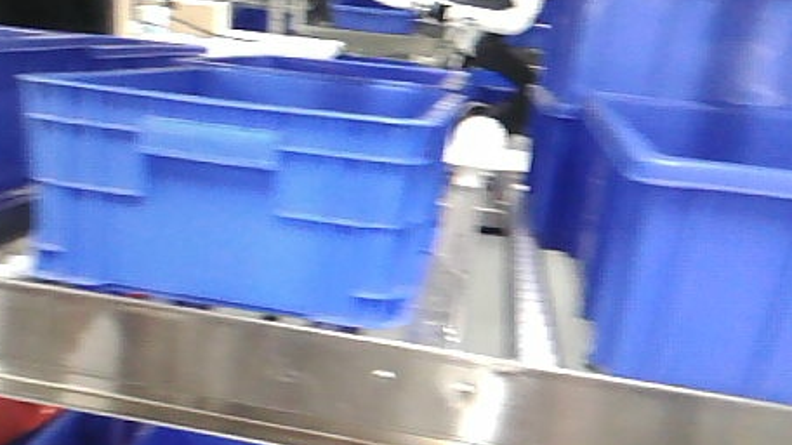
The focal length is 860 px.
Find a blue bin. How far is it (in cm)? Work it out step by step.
Position in the image: (256, 188)
Opposite edges: (31, 170), (436, 210)
Apparent size = √((436 − 31)² + (210 − 170)²) = 407 px
Real size ≈ 31.9 cm
Distance = focal length × real size ÷ apparent size = 860 × 31.9 ÷ 407 = 67.4 cm
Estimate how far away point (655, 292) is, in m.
0.588
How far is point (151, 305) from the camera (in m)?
0.623
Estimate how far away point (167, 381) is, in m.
0.637
